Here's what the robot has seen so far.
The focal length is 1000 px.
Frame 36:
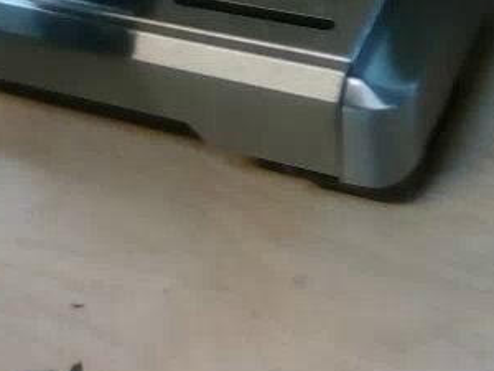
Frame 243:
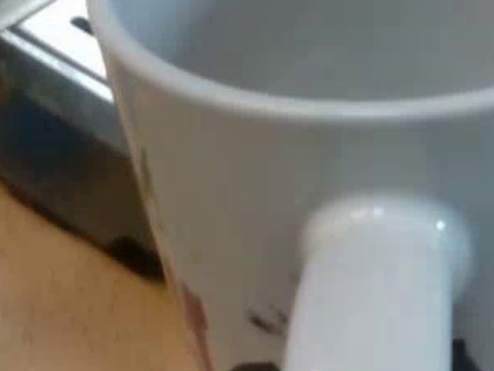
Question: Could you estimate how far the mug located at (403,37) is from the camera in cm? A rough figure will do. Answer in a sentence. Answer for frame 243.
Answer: I'd estimate 18 cm.

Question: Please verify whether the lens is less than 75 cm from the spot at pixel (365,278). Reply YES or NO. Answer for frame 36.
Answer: YES

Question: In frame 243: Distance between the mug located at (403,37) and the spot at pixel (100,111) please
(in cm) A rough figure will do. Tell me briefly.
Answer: About 13 cm.

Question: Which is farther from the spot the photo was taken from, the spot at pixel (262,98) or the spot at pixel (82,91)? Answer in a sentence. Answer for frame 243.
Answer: The spot at pixel (82,91) is deeper.

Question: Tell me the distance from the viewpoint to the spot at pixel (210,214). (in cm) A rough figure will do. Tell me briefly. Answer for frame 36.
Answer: 40 cm from the camera.

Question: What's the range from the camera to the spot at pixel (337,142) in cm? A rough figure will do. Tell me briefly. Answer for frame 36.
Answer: 36 cm or so.

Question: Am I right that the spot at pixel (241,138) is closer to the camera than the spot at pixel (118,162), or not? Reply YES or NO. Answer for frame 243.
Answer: YES

